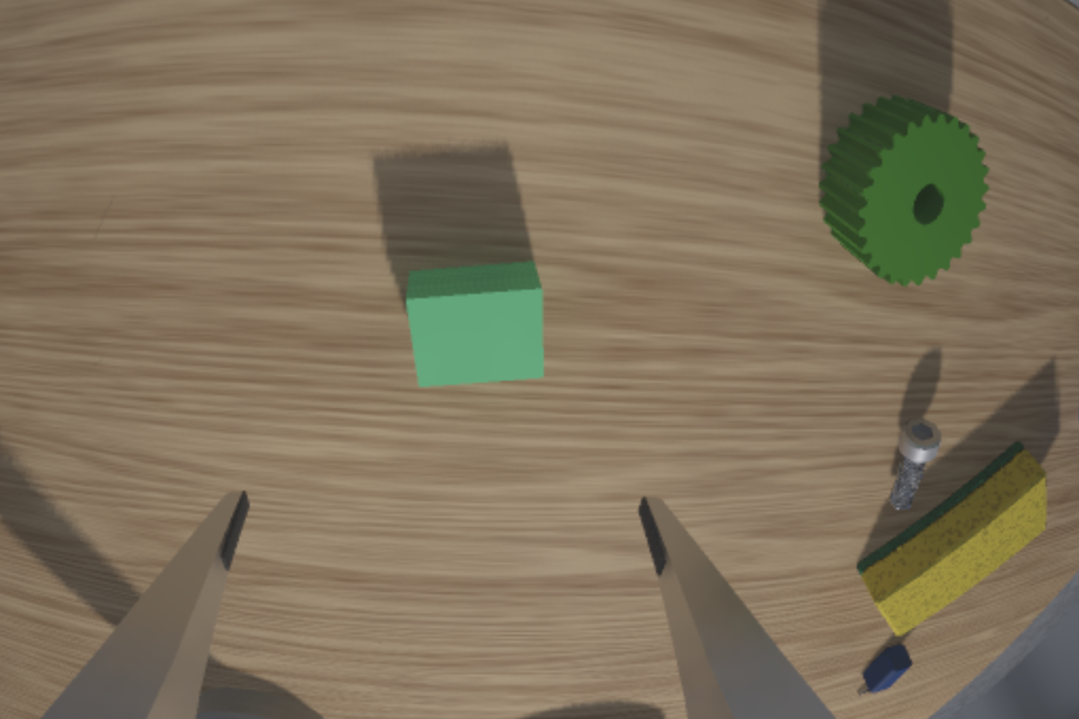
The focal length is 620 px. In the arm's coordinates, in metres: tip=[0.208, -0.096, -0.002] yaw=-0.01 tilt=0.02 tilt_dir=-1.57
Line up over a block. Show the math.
Block: pixel (477, 324)
Spot straight below the gripper: (446, 328)
Gap right in the image ≈ 0.008 m
Gap up in the image ≈ 0.001 m
Image right, in the arm's axes = (cos(yaw), sin(yaw)) = (cos(-0.01), sin(-0.01)) = (1.000, -0.010)
Image up, in the arm's axes = (-sin(yaw), cos(yaw)) = (0.010, 1.000)
Move = gap right × image right + gap up × image up = 0.008 × (1.000, -0.010) + 0.001 × (0.010, 1.000) = (0.008, 0.001) m
Target = tip + move = (0.208, -0.096) + (0.008, 0.001) = (0.216, -0.095) m
Length of the move = √(0.008² + 0.001²) = 0.008 m
Already lined up (within 0.02 m)? 0.008 < 0.02, so yes
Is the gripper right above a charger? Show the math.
Charger: pixel (885, 669)
Spot straight below the gripper: (446, 328)
Gap right in the image ≈ 0.314 m
Gap up in the image ≈ -0.281 m
Image right, in the arm's axes = (cos(yaw), sin(yaw)) = (cos(-0.01), sin(-0.01)) = (1.000, -0.010)
Image up, in the arm's axes = (-sin(yaw), cos(yaw)) = (0.010, 1.000)
Move = gap right × image right + gap up × image up = 0.314 × (1.000, -0.010) + (-0.281) × (0.010, 1.000) = (0.311, -0.284) m
Target = tip + move = (0.208, -0.096) + (0.311, -0.284) = (0.519, -0.380) m
Length of the move = √(0.311² + (-0.284)²) = 0.421 m
Lined up (within 0.02 m)? 0.421 ≥ 0.02, so no
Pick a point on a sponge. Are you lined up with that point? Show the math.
Sponge: pixel (959, 540)
Spot straight below the gripper: (446, 328)
Gap right in the image ≈ 0.252 m
Gap up in the image ≈ -0.113 m
Image right, in the arm's axes = (cos(yaw), sin(yaw)) = (cos(-0.01), sin(-0.01)) = (1.000, -0.010)
Image up, in the arm's axes = (-sin(yaw), cos(yaw)) = (0.010, 1.000)
Move = gap right × image right + gap up × image up = 0.252 × (1.000, -0.010) + (-0.113) × (0.010, 1.000) = (0.251, -0.116) m
Target = tip + move = (0.208, -0.096) + (0.251, -0.116) = (0.459, -0.212) m
Length of the move = √(0.251² + (-0.116)²) = 0.277 m
Lined up (within 0.02 m)? 0.277 ≥ 0.02, so no
